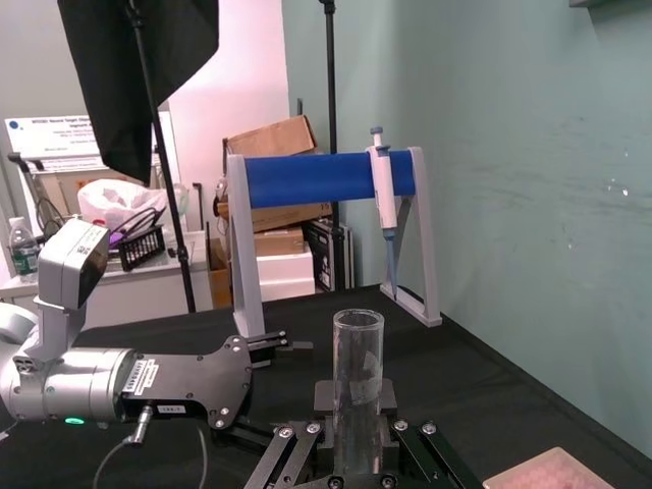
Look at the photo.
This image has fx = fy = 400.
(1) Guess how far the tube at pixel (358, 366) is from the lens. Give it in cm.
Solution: approx. 14.2 centimetres
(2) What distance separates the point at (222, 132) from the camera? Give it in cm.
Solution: approx. 248.9 centimetres
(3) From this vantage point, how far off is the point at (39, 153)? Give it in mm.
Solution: approx. 2330 millimetres
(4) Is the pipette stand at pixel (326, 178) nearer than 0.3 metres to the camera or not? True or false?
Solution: false
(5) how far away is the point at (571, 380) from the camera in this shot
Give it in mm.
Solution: approx. 791 millimetres
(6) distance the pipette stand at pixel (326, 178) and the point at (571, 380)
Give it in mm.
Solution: approx. 642 millimetres
